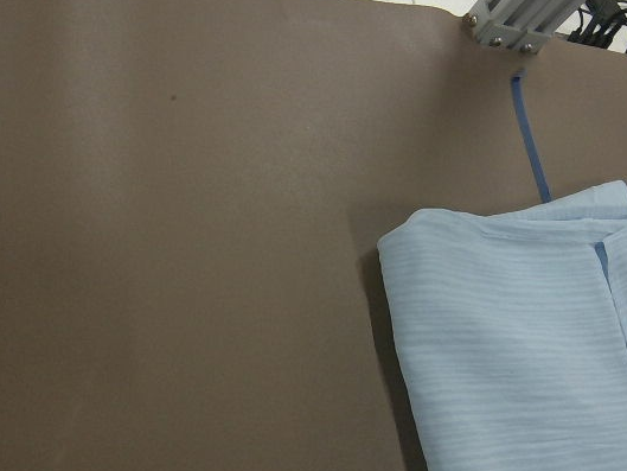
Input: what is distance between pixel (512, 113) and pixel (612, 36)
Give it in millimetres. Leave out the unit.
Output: 306
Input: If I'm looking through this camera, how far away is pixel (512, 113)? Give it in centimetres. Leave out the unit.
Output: 44.1
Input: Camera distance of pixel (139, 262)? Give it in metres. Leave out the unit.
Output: 0.289
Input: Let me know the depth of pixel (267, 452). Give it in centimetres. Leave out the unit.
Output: 27.5
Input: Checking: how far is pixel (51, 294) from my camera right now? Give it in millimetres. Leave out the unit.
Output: 268
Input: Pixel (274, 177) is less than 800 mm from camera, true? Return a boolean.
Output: True
